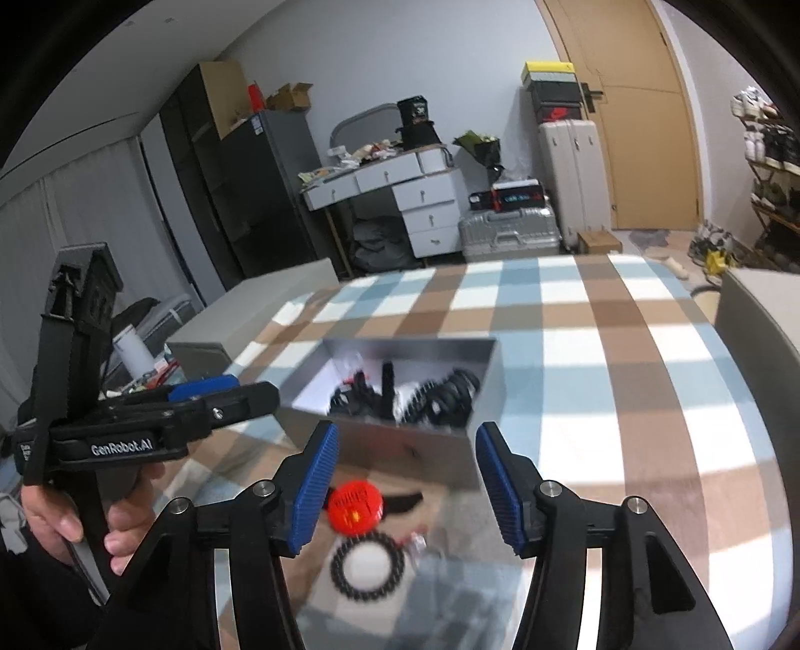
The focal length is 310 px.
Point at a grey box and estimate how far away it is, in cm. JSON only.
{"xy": [440, 454], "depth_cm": 18.1}
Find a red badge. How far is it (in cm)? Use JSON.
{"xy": [354, 504], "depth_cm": 19.4}
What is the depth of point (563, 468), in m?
0.185
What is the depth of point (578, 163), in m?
1.137
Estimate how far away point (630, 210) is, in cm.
154.0
